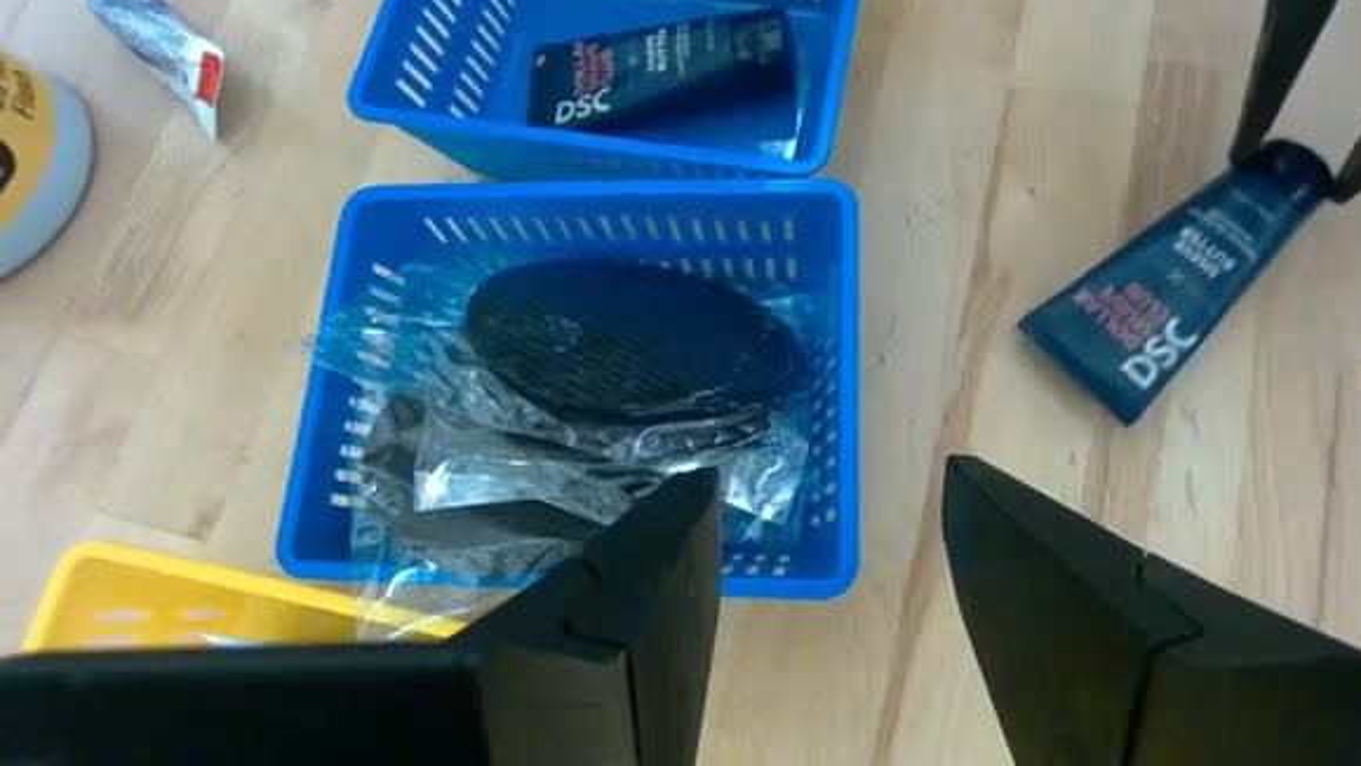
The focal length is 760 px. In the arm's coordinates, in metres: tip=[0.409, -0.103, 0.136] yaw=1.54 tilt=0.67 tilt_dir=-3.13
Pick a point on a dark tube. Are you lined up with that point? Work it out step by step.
Dark tube: pixel (1124, 323)
Spot straight below the gripper: (810, 537)
Offset right in the image ≈ 0.101 m
Offset up in the image ≈ 0.067 m
Image right, in the arm's axes = (cos(yaw), sin(yaw)) = (cos(1.54), sin(1.54)) = (0.031, 1.000)
Image up, in the arm's axes = (-sin(yaw), cos(yaw)) = (-1.000, 0.031)
Move = offset right × image right + offset up × image up = 0.101 × (0.031, 1.000) + 0.067 × (-1.000, 0.031) = (-0.064, 0.103) m
Target = tip + move = (0.409, -0.103) + (-0.064, 0.103) = (0.345, 0.000) m
Length of the move = √((-0.064)² + 0.103²) = 0.121 m
Lined up (within 0.02 m)? 0.121 ≥ 0.02, so no
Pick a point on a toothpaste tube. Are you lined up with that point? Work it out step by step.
Toothpaste tube: pixel (179, 52)
Spot straight below the gripper: (810, 537)
Offset right in the image ≈ -0.237 m
Offset up in the image ≈ 0.185 m
Image right, in the arm's axes = (cos(yaw), sin(yaw)) = (cos(1.54), sin(1.54)) = (0.031, 1.000)
Image up, in the arm's axes = (-sin(yaw), cos(yaw)) = (-1.000, 0.031)
Move = offset right × image right + offset up × image up = -0.237 × (0.031, 1.000) + 0.185 × (-1.000, 0.031) = (-0.192, -0.231) m
Target = tip + move = (0.409, -0.103) + (-0.192, -0.231) = (0.217, -0.334) m
Length of the move = √((-0.192)² + (-0.231)²) = 0.300 m
Lined up (within 0.02 m)? 0.300 ≥ 0.02, so no
